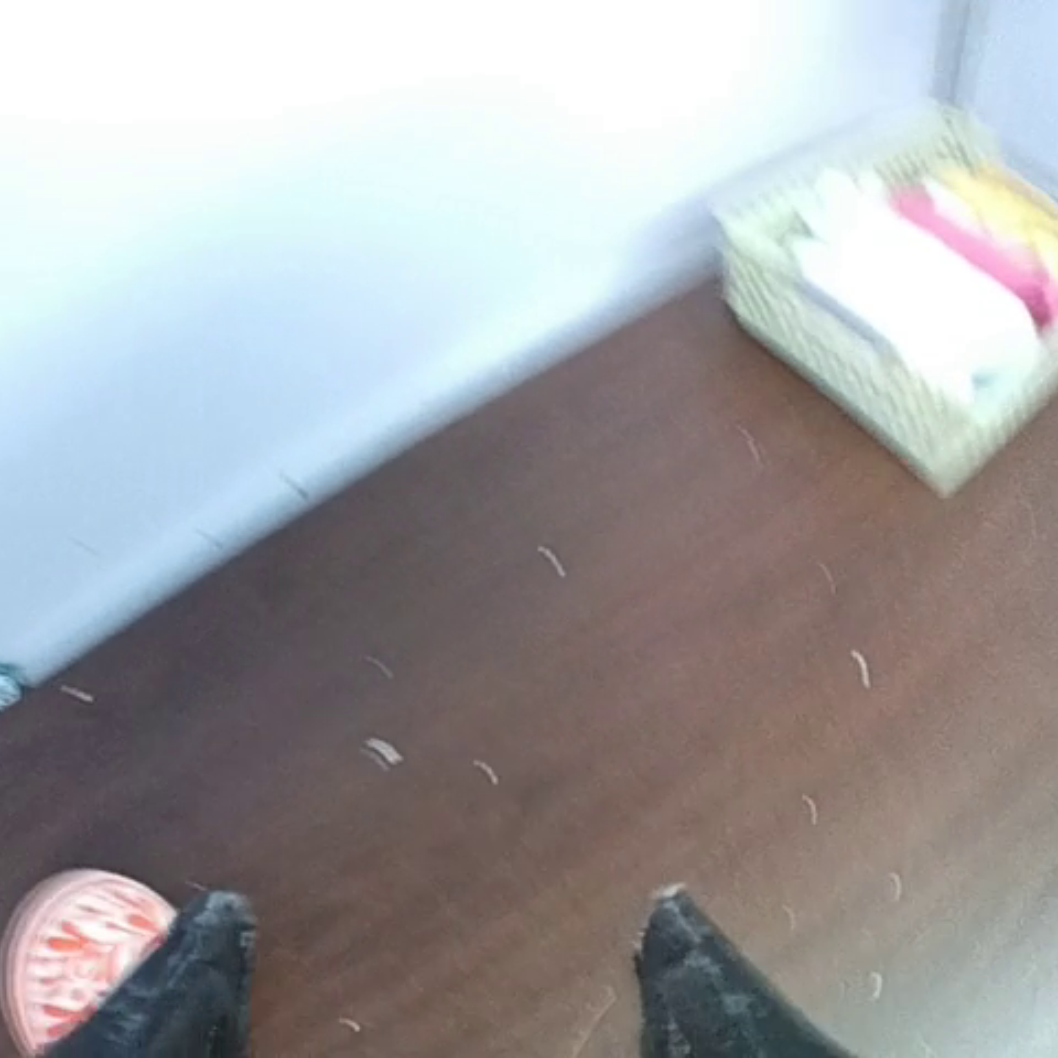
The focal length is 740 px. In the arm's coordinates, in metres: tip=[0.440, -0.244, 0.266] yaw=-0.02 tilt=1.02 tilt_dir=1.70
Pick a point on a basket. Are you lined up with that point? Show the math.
Basket: at (946, 439)
Going straight down, the gripper lands at: (568, 965)
Error right in the picture ~ 0.240 m
Error up in the picture ~ 0.235 m
Picture right, in the arm's axes = (cos(yaw), sin(yaw)) = (cos(-0.02), sin(-0.02)) = (1.000, -0.020)
Picture up, in the arm's axes = (-sin(yaw), cos(yaw)) = (0.020, 1.000)
Move = error right * picture right + error up * picture up = 0.240 * (1.000, -0.020) + 0.235 * (0.020, 1.000) = (0.245, 0.230) m
Target = tip + move = (0.440, -0.244) + (0.245, 0.230) = (0.685, -0.014) m
Length of the move = sqrt(0.245**2 + 0.230**2) = 0.336 m
Lined up (within 0.02 m)? 0.336 >= 0.02, so no
